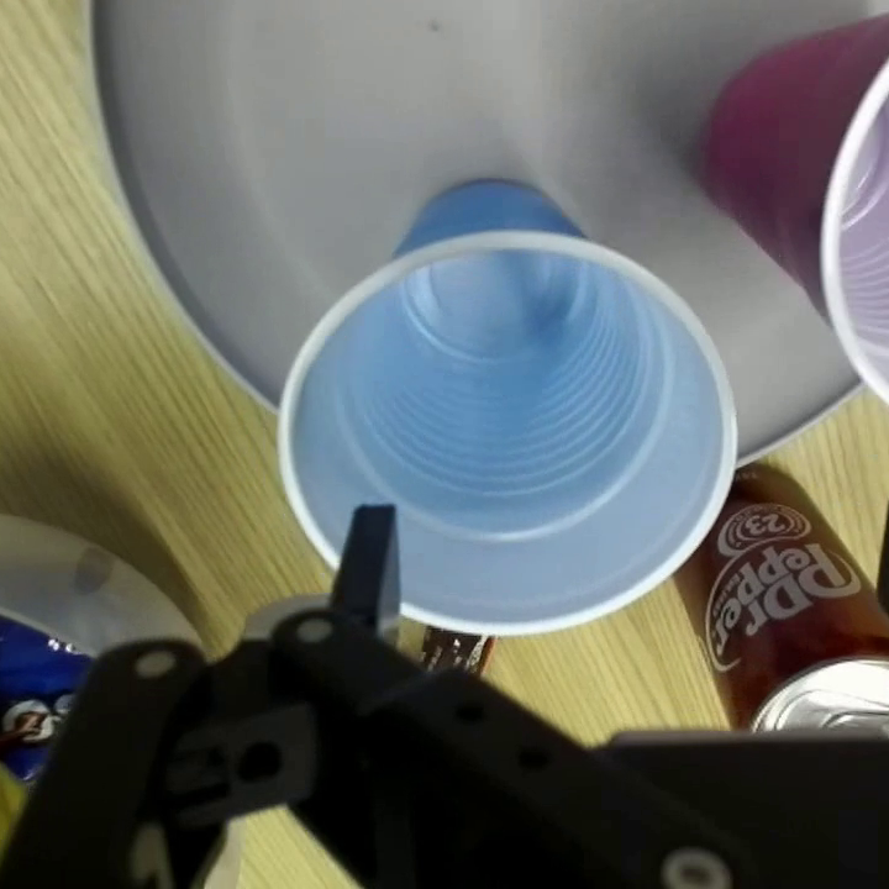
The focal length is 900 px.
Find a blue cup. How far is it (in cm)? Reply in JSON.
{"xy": [511, 421], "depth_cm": 26.1}
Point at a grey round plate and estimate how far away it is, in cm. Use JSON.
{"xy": [240, 161], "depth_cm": 26.8}
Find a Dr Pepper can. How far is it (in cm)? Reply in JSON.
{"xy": [784, 592], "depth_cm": 26.3}
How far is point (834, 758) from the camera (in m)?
0.090
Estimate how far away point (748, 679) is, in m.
0.253
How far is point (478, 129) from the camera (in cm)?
26.6
